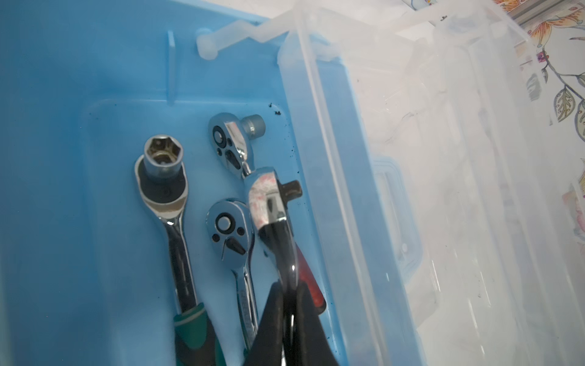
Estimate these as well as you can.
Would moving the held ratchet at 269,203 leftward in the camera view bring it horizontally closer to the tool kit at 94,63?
yes
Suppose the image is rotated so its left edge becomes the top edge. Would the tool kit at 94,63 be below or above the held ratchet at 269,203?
above
